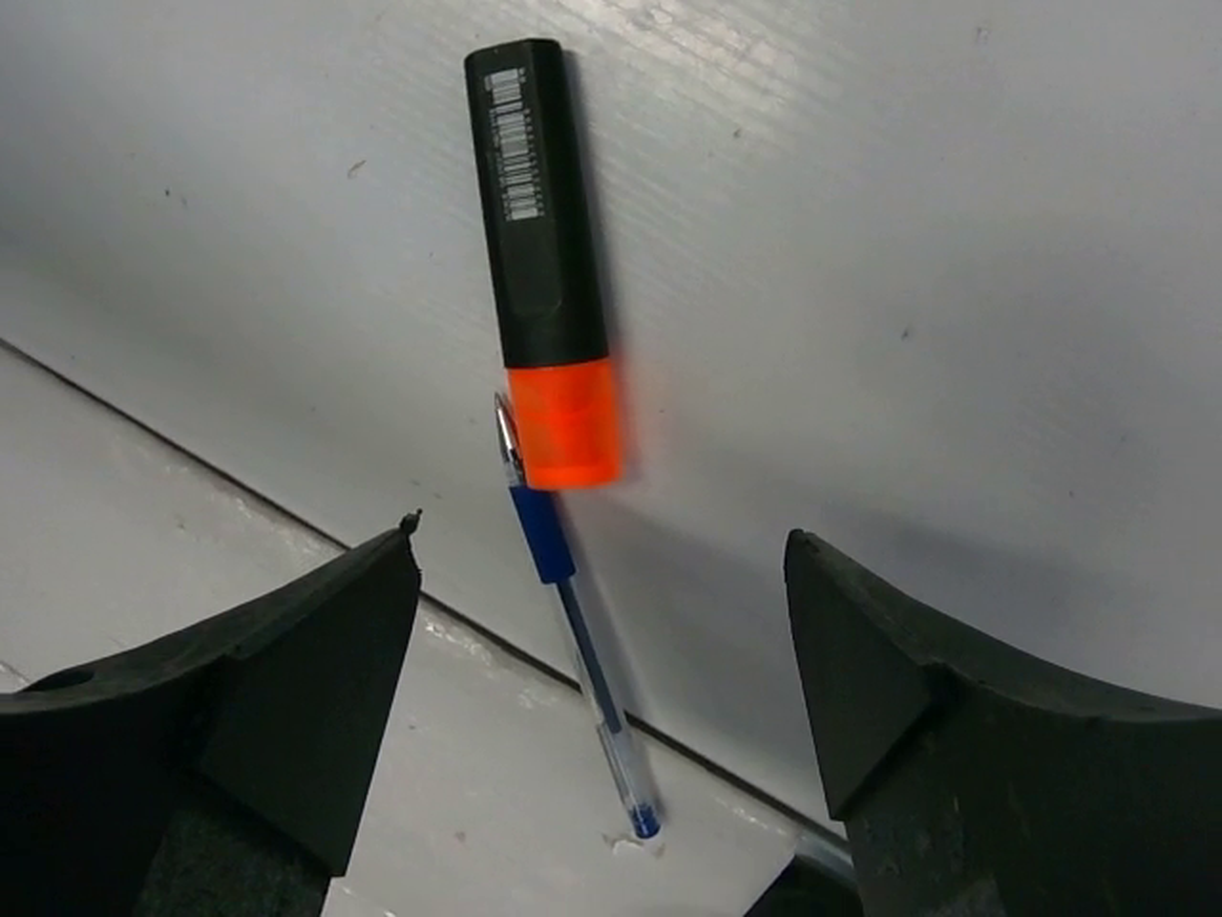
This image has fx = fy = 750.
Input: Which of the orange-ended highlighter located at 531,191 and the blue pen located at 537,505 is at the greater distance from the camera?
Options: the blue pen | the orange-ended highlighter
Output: the blue pen
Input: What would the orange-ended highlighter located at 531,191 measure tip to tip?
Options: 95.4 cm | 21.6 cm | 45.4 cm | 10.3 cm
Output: 10.3 cm
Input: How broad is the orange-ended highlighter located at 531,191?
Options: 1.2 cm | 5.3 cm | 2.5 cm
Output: 2.5 cm
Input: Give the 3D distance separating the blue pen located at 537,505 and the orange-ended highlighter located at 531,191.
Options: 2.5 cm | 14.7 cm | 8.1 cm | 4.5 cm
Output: 8.1 cm
